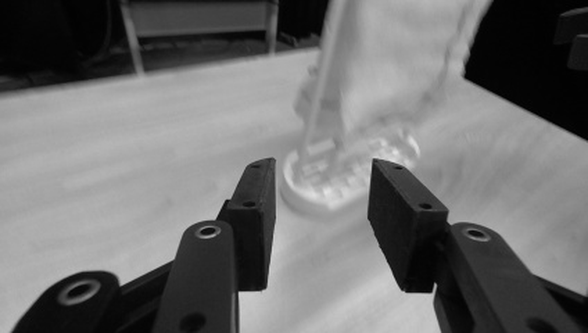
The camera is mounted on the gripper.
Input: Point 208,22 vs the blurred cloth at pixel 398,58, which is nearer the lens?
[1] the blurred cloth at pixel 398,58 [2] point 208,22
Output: 1
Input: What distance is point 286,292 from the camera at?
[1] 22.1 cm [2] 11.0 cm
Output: 1
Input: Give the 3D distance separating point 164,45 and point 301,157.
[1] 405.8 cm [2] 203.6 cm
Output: 2
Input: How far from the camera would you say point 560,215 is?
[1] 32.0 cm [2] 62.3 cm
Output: 1
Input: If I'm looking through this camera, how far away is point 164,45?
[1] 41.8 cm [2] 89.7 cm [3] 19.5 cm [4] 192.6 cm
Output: 4
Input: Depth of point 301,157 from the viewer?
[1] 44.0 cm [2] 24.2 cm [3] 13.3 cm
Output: 2
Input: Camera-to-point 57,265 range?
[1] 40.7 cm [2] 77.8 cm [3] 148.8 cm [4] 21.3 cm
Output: 4
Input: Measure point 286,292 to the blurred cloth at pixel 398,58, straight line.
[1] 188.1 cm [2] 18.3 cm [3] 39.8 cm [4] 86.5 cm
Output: 2
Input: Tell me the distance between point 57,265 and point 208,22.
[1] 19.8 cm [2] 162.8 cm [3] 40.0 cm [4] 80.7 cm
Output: 2
